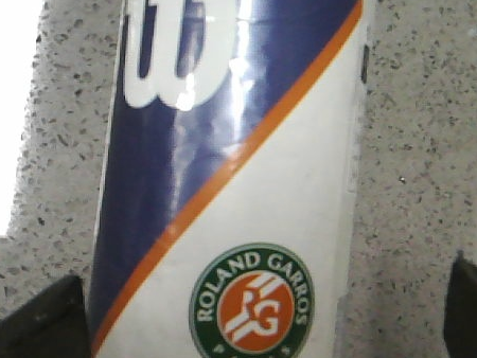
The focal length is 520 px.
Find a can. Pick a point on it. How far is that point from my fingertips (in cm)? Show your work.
Where the fingertips would meet: pixel (270, 307), depth ≈ 11.7 cm
Can: pixel (241, 178), depth ≈ 11.4 cm
Ahead = object depth - fingertip depth = 11.4 - 11.7 = -0.3 cm
Right of the fingertips ≈ -0.7 cm
Down from the fingertips ≈ -2.9 cm
Straight-line distance = √(ahead² + right² + down²) = √((-0.3)² + (-0.7)² + (-2.9)²) = 3.0 cm
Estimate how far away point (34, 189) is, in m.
0.17
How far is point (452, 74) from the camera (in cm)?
21.5
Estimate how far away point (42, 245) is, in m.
0.17
